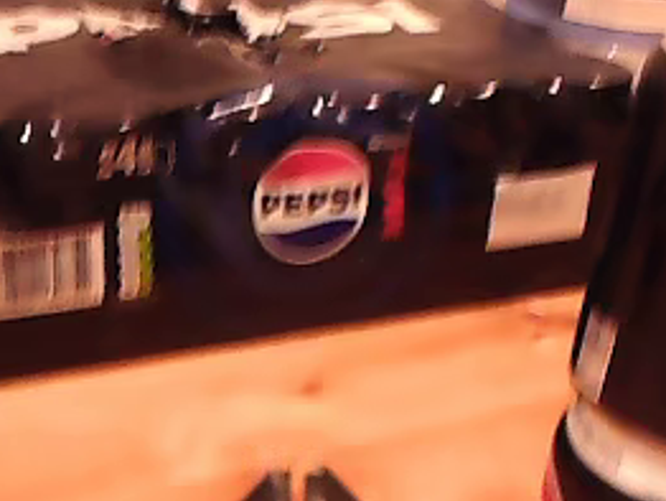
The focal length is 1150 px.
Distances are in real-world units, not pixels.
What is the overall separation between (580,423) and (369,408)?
0.650 feet

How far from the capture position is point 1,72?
0.513m

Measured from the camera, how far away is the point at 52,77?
0.511 metres

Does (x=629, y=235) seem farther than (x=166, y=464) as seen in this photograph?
No

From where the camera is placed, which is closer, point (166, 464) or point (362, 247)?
point (166, 464)

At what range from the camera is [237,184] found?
0.510 meters

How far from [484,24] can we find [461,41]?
4.4 cm

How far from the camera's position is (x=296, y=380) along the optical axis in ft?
1.733

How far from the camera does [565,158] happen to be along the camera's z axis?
23.27 inches

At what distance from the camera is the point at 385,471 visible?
1.557 feet

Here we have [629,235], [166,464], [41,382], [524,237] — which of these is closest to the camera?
[629,235]

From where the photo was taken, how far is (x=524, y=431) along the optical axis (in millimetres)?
512

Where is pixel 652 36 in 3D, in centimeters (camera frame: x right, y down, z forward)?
(21.3, -14.3, 79.1)

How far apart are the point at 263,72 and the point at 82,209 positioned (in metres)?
0.119

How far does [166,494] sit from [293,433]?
0.068m

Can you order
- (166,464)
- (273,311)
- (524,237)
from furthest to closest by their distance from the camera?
(524,237) > (273,311) > (166,464)

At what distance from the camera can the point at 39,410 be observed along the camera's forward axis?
0.487 m

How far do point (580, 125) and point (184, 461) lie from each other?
0.267 metres

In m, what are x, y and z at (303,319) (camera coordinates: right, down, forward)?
(-0.014, 0.033, 0.557)

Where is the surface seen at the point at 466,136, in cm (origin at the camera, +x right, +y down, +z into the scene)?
(6.4, -5.5, 56.0)

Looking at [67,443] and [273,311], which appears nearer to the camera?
[67,443]

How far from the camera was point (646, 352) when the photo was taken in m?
0.295

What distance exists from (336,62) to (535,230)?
0.135 meters
